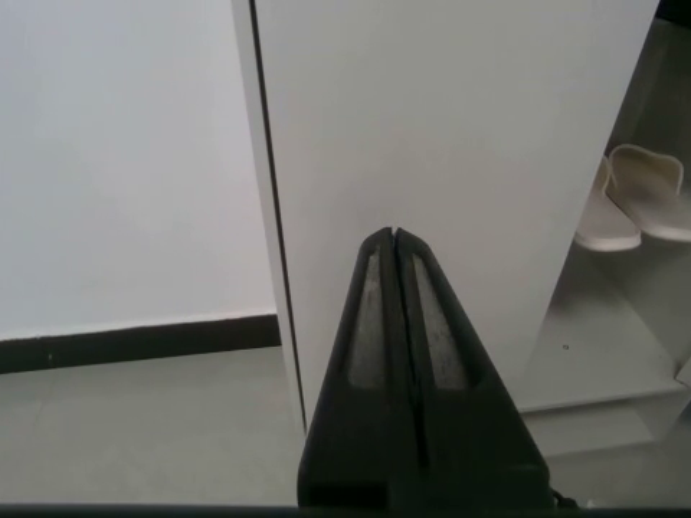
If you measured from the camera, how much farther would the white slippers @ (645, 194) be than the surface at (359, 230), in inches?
Approximately 5.8 inches.

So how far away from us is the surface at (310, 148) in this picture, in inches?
Approximately 10.1 inches.

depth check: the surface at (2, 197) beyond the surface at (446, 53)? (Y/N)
Y.

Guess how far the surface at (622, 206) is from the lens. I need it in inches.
Approximately 17.2 inches.

